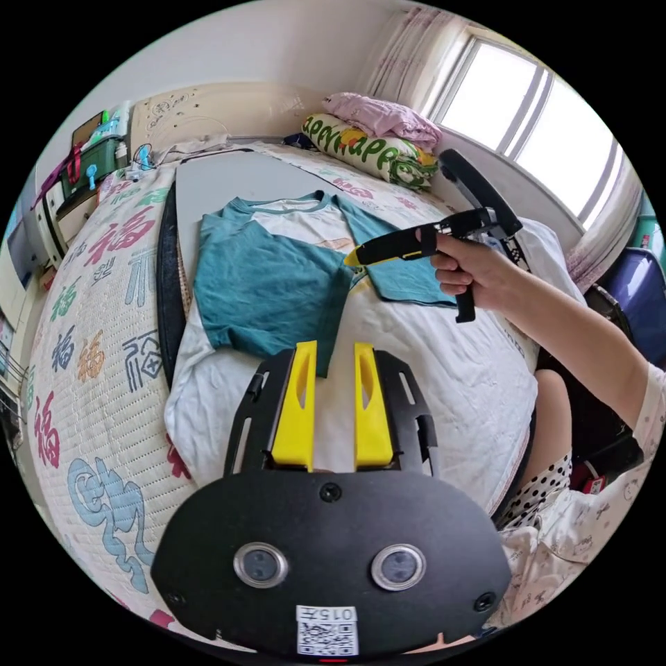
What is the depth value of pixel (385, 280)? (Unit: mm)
346 millimeters
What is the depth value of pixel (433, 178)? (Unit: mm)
1221 millimeters
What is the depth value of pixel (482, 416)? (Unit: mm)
252 millimeters
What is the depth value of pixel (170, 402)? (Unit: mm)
159 millimeters
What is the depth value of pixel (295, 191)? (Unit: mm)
501 millimeters
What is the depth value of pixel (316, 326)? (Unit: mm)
256 millimeters
